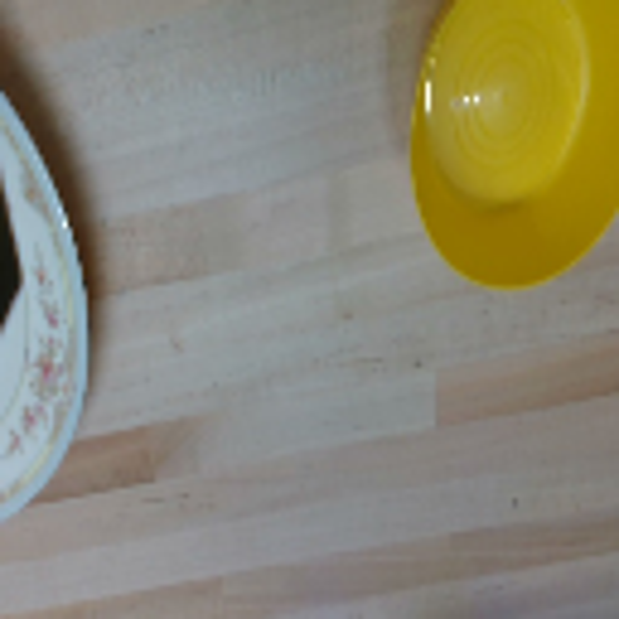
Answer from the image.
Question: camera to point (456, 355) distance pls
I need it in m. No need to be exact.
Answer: It's 0.37 metres away.

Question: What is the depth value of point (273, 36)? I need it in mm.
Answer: Approximately 303 millimetres.

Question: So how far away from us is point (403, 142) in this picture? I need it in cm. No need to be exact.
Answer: Estimated at 32 centimetres.

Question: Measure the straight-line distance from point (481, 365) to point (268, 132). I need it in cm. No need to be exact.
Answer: I get 17 centimetres.

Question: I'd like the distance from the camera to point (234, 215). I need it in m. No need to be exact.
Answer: Roughly 0.34 metres.

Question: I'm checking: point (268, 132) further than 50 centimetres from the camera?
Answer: no

